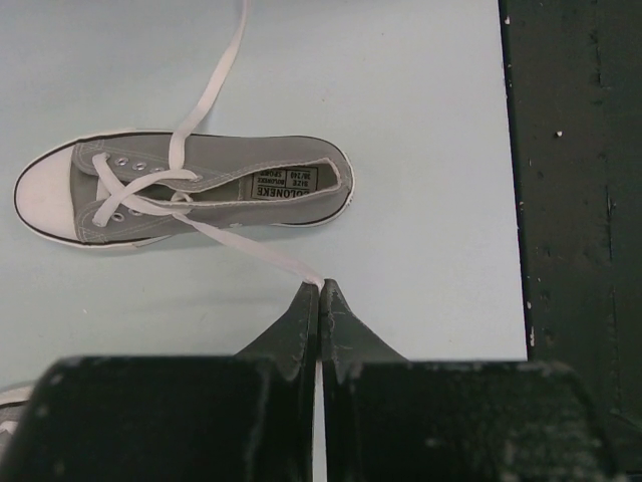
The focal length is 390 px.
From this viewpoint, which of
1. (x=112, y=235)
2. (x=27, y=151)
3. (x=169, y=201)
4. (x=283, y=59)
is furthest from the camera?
(x=27, y=151)

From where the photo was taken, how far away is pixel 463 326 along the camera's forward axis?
0.995 ft

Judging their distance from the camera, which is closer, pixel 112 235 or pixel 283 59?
pixel 112 235

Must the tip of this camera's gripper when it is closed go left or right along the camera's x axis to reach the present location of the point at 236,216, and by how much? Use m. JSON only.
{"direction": "left", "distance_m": 0.056}

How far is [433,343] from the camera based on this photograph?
306 mm

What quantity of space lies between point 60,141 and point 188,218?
0.503ft

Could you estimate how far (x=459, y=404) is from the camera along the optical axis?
3.2 centimetres

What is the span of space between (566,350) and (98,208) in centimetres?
35.7

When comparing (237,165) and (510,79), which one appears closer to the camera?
(237,165)

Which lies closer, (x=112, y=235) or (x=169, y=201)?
(x=169, y=201)

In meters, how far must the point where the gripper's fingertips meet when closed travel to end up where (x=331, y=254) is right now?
0.156

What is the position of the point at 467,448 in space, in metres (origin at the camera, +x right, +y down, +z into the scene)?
(0.011, 0.016, 0.030)

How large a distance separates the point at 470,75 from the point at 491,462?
31.1 cm

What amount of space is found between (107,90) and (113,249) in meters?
0.127

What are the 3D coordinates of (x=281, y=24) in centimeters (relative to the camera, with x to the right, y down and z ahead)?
(-3.3, -16.7, 29.6)

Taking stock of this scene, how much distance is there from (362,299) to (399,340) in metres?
0.044

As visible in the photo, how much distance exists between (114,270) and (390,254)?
0.225 meters

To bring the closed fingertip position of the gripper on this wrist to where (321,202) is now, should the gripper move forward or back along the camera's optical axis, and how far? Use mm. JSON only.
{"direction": "forward", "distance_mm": 104}

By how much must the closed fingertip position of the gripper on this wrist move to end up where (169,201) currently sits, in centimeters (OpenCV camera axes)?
(-9.9, -4.5, 10.4)

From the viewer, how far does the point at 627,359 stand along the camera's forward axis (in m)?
0.294

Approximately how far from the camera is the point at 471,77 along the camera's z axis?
0.948 ft

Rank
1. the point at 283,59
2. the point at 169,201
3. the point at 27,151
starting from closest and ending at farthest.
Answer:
the point at 169,201
the point at 283,59
the point at 27,151

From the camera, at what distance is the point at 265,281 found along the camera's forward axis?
0.311 m

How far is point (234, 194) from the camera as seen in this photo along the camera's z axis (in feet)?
0.855

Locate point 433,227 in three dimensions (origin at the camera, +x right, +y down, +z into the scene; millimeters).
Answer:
(83, -13, 298)

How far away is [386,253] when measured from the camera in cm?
30.2

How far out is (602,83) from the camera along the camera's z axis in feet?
0.915
